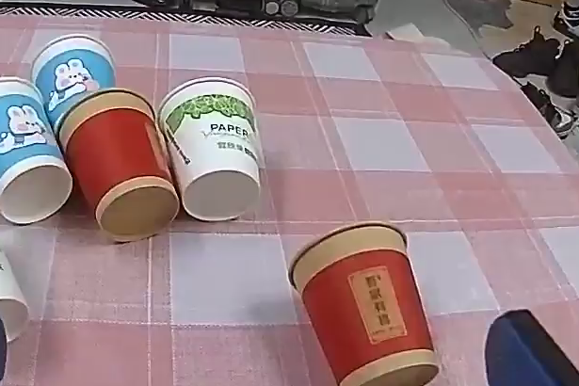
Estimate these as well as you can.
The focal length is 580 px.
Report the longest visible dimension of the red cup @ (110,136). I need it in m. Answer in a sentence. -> That's around 0.117 meters.
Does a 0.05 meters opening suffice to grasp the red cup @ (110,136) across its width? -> no
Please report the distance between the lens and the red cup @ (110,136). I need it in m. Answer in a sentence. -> The camera is 0.425 meters from the red cup @ (110,136).
